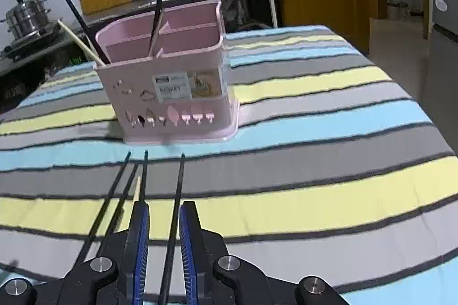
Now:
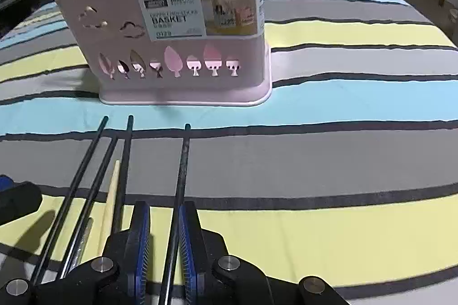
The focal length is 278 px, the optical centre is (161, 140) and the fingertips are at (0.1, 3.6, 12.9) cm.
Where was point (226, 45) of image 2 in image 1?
[204, 104]
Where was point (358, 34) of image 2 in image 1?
[306, 84]
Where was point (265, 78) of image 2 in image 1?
[232, 122]
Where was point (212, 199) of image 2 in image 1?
[197, 193]
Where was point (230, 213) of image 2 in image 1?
[208, 200]
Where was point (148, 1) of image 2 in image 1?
[157, 78]
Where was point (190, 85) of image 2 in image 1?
[184, 130]
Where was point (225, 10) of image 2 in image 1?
[202, 83]
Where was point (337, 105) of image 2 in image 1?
[279, 135]
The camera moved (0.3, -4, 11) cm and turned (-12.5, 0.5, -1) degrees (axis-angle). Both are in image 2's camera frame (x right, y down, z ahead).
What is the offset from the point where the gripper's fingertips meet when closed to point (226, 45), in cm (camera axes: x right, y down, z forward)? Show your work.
Same point in image 1: (204, 104)
Lens distortion: too large to triangulate
Depth by eye ≈ 16.5 cm
Right of the camera ≈ 4.1 cm
Down from the camera ≈ -6.0 cm
From the fingertips = (right, down, depth) − fingertips = (4.1, -6.0, 16.5) − (0.1, 3.6, 12.9) = (4.0, -9.6, 3.6) cm
Between the fingers? no
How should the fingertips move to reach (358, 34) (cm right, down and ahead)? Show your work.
Same point in image 1: (306, 84)
Lens distortion: too large to triangulate
Depth by eye ≈ 20.9 cm
Right of the camera ≈ 19.4 cm
Down from the camera ≈ -10.6 cm
From the fingertips = (right, down, depth) − fingertips = (19.4, -10.6, 20.9) − (0.1, 3.6, 12.9) = (19.3, -14.2, 8.0) cm
Between the fingers? no
